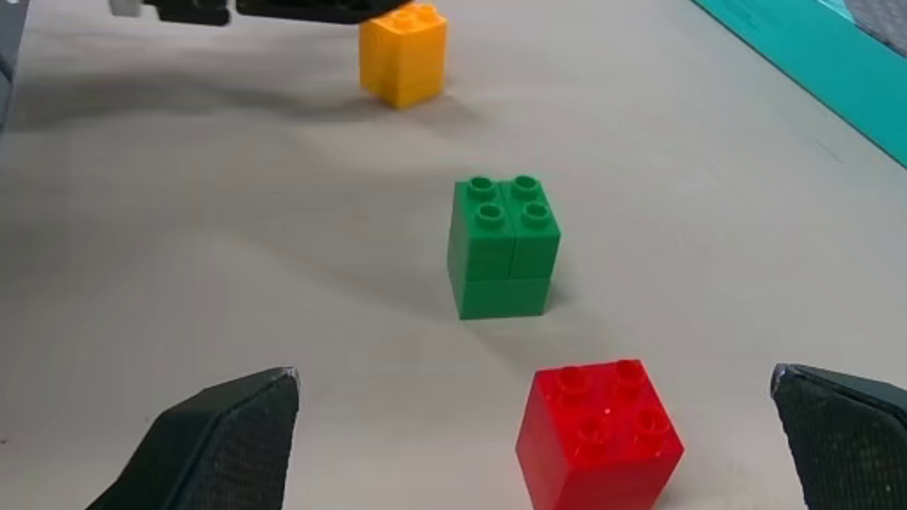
### Could you tell me the width of the yellow-orange cube near (404, 55)? Use cm.
Maybe 4.1 cm.

### How far away from the viewer does the yellow-orange cube near (404, 55) sit? Use cm.
Roughly 30.7 cm.

### What's the z-distance of the green cube near (504, 247) from the camera? Use cm.
The green cube near (504, 247) sits about 21.6 cm away.

### How far is the green cube near (504, 247) to the red cube near (600, 446)? Use cm.
The distance is about 7.9 cm.

### Tell me how far into the scene the red cube near (600, 446) sits, measured from the camera. Use cm.
The depth is 15.8 cm.

